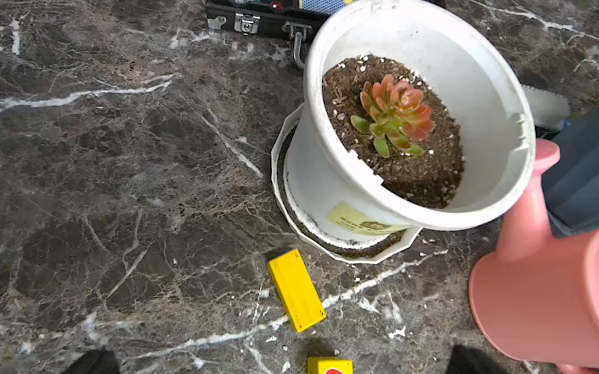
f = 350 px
What distance separates the surface at (x=460, y=159) from the camera? Reply in plain English. Relative to the camera, the surface at (x=460, y=159) sits at a depth of 29.3 cm.
Estimate the real-world distance between the surface at (x=330, y=52) and the surface at (x=111, y=166). Reply in plain English. The vector from the surface at (x=330, y=52) to the surface at (x=111, y=166) has a length of 21.2 cm.
The surface at (x=300, y=353) — depth? Reply in plain English. From the viewpoint of this photo, the surface at (x=300, y=353) is 29.8 cm away.
Estimate depth: the surface at (x=330, y=52). Reply in plain English. Relative to the camera, the surface at (x=330, y=52) sits at a depth of 24.4 cm.
Estimate the true distance between the surface at (x=460, y=159) and the surface at (x=332, y=186). Reply in plain English. Measured in 3D, the distance from the surface at (x=460, y=159) to the surface at (x=332, y=186) is 12.2 cm.
How much greater is the camera distance to the surface at (x=111, y=166) than to the surface at (x=332, y=186)? Reply in plain English. The depth of the surface at (x=111, y=166) exceeds that of the surface at (x=332, y=186) by 5.8 cm.
